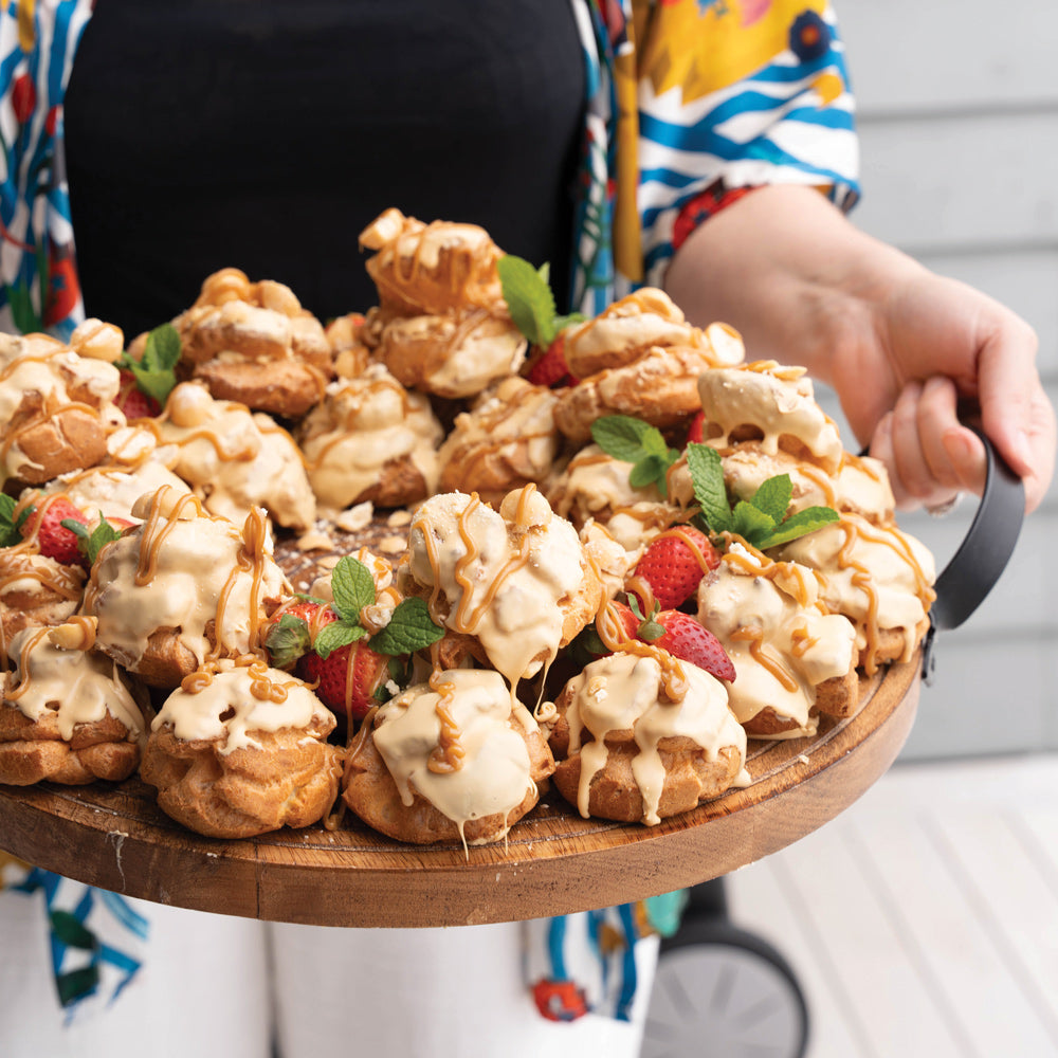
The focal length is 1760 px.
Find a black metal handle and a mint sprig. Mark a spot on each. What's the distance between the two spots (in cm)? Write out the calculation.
Black metal handle: at (978, 551), depth ~ 64.7 cm
Mint sprig: at (754, 510), depth ~ 61.6 cm
Offset in the image plane ~ 8.7 cm
Depth offset = 64.7 - 61.6 = 3.1 cm
Straight-line distance = sqrt(offset in the image plane**2 + depth offset**2) = sqrt(8.7**2 + 3.1**2) = 9.2 cm
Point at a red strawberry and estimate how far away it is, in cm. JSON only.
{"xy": [676, 565], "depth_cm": 60.5}
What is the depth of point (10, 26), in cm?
81.6
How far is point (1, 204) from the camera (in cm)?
84.1
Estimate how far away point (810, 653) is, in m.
0.580
